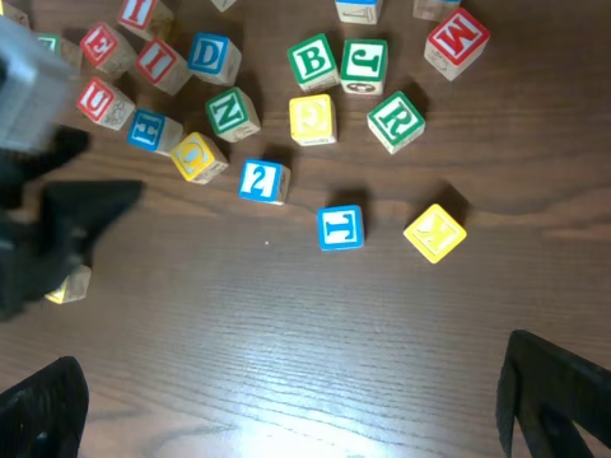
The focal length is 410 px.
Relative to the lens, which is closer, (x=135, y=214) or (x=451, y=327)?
(x=451, y=327)

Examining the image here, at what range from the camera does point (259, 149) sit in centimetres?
34.2

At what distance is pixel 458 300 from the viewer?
12.25 inches

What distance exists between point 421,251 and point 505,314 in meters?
0.081

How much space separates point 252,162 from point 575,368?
263 mm

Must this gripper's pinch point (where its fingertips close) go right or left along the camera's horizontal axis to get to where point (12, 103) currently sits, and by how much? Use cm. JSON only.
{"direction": "left", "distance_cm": 10.0}

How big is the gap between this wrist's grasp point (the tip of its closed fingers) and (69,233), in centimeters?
14.6

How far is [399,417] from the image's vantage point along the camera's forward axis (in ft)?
1.050

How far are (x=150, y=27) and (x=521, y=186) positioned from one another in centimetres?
31.7

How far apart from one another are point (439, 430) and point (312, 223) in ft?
0.601

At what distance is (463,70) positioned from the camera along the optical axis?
0.311 m

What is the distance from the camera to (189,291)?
356 millimetres

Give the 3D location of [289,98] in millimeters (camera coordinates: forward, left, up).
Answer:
(337, 13, 107)

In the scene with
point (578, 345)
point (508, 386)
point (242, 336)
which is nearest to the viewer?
point (508, 386)

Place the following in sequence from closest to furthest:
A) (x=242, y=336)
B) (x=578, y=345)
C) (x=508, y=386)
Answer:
(x=508, y=386)
(x=578, y=345)
(x=242, y=336)

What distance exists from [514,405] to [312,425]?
10.64 inches

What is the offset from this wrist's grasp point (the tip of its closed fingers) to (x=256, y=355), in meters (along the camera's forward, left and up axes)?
(0.248, 0.035, -0.071)

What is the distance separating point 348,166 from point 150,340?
0.232m

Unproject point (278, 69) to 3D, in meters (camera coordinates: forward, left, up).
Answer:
(0.339, 0.023, 0.132)

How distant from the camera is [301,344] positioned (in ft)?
1.101

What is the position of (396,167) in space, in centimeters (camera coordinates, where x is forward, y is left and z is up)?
(32.0, -6.9, 4.7)

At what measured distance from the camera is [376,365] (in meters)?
0.323

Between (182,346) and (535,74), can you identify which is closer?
(535,74)

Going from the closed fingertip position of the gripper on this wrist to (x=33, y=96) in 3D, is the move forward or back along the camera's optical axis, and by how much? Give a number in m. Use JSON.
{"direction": "forward", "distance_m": 0.050}

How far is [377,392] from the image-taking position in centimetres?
32.3

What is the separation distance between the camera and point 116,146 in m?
0.371

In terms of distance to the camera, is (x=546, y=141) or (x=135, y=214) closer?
(x=546, y=141)
